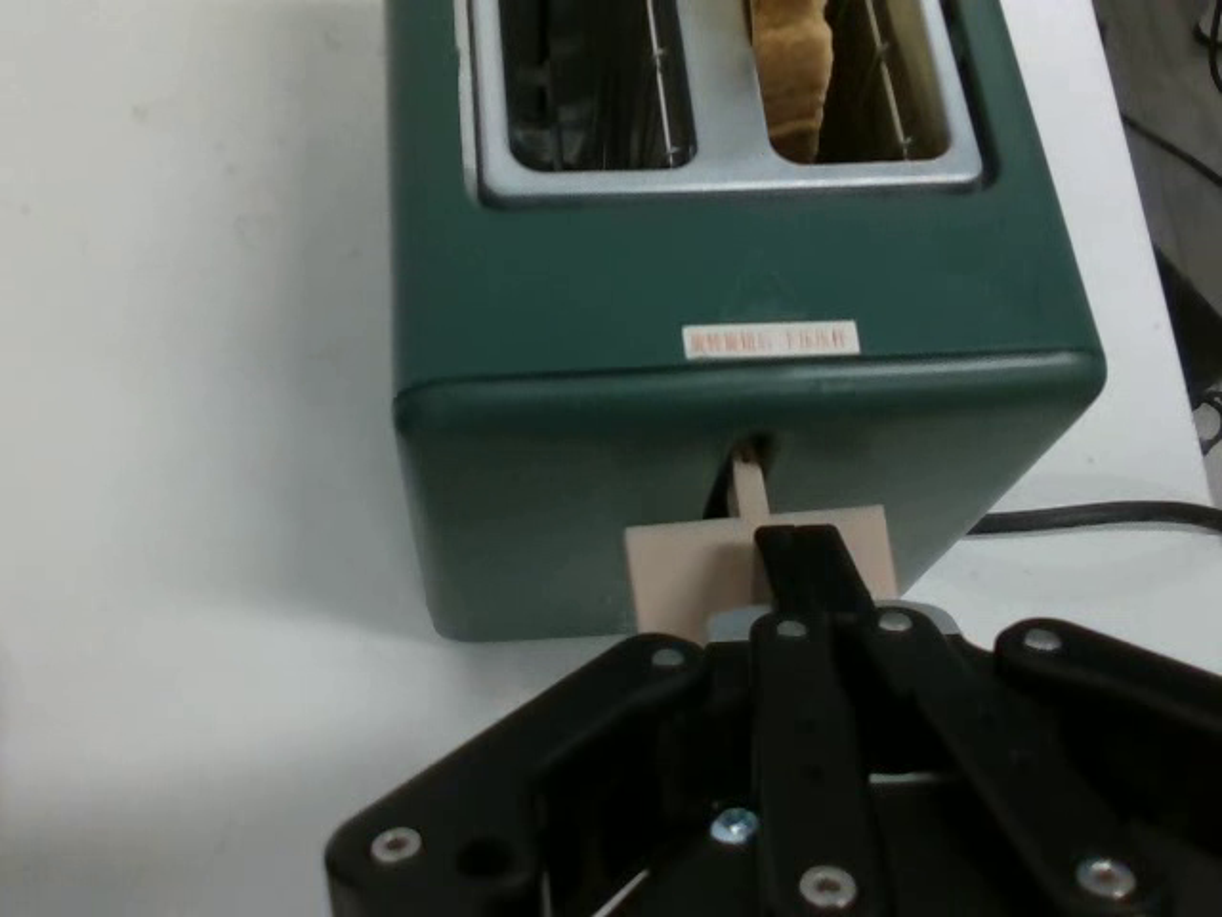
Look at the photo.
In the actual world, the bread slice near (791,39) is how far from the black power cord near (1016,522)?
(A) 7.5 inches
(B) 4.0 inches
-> A
